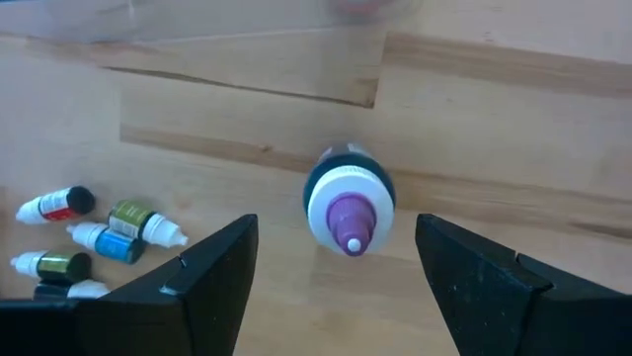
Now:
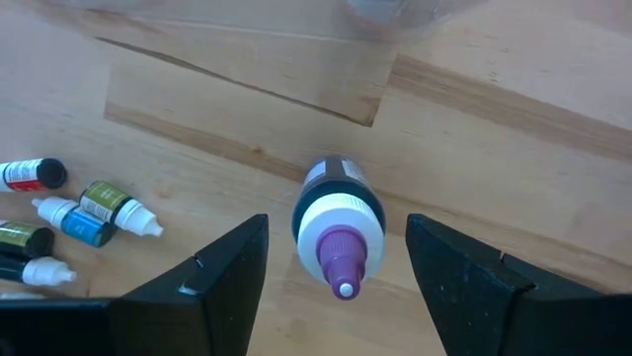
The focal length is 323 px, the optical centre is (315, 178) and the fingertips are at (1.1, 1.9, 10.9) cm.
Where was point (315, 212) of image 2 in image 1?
[320, 184]
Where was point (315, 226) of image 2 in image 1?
[322, 198]
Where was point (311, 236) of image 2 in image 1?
[320, 208]
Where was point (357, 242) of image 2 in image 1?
[364, 206]
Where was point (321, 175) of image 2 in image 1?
[326, 156]
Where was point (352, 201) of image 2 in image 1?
[356, 170]
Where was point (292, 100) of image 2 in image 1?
[291, 94]
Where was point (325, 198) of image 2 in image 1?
[330, 172]
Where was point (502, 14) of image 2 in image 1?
out of view
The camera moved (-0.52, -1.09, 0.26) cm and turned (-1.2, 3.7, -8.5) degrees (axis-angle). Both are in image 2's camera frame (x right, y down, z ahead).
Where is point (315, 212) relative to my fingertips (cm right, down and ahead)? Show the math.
In image 1: (320, 184)
Lens distortion: small
With the camera's turn undone = (320, 184) rotated by (1.2, -3.7, 8.5) degrees = (299, 176)
Shift in y = 176 - 212 = -36 px
Pixels from centre = 176 - 178 = -2 px
Depth = (focal length * move down - pixels from centre * move ahead) / shift = (323 * (-1.09) - (-2) * 0.26) / (-36) = (-352.07 - (-0.52)) / (-36) = -351.55 / (-36) = 9.8 cm
Right of the camera = (x - centre x) * depth / focal length = (315 - 315) * 9.8 / 323 = 0.0 cm
Down from the camera = (y - centre y) * depth / focal length = (212 - 178) * 9.8 / 323 = 1.0 cm
From the fingertips = (right, down, depth) - fingertips = (0.0, 1.0, 9.8) - (1.1, 1.9, 10.9) = (-1.1, -0.9, -1.1) cm
Between the fingers? maybe
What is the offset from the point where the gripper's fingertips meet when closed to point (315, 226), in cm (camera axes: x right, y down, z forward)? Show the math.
In image 1: (322, 198)
Lens distortion: small
With the camera's turn undone = (322, 198) rotated by (1.2, -3.7, 8.5) degrees = (299, 191)
Shift in y = 191 - 226 = -35 px
Pixels from centre = 191 - 178 = 13 px
Depth = (focal length * move down - pixels from centre * move ahead) / shift = (323 * (-1.09) - 13 * 0.26) / (-35) = (-352.07 - 3.38) / (-35) = -355.45 / (-35) = 10.2 cm
Right of the camera = (x - centre x) * depth / focal length = (315 - 315) * 10.2 / 323 = 0.0 cm
Down from the camera = (y - centre y) * depth / focal length = (226 - 178) * 10.2 / 323 = 1.5 cm
From the fingertips = (right, down, depth) - fingertips = (0.0, 1.5, 10.2) - (1.1, 1.9, 10.9) = (-1.1, -0.4, -0.7) cm
Between the fingers? yes
